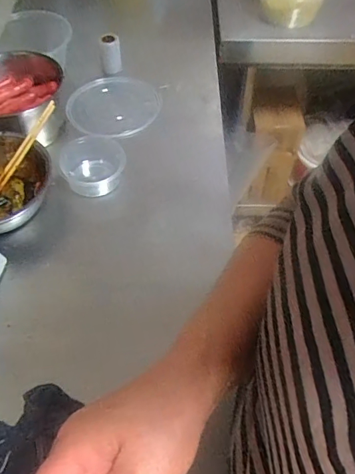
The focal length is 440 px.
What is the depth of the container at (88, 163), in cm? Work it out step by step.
Opposite edges: (58, 163), (125, 163)
Physical size ≈ 11.0 cm
Size in pixels = 125 − 58 = 67 px
Distance from the camera = focal length × physical size ÷ size in pixels = 440 × 11.0 ÷ 67 = 72.2 cm
